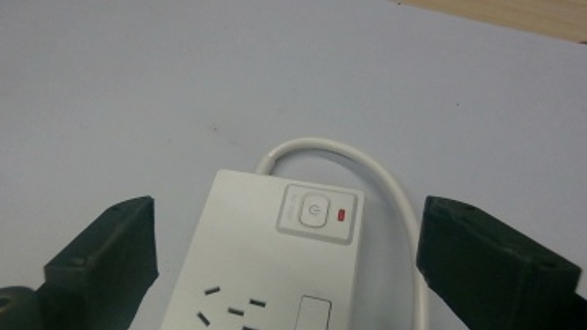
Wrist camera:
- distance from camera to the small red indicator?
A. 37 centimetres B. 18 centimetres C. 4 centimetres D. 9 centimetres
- B
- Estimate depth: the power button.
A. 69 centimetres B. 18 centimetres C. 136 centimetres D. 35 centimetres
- B
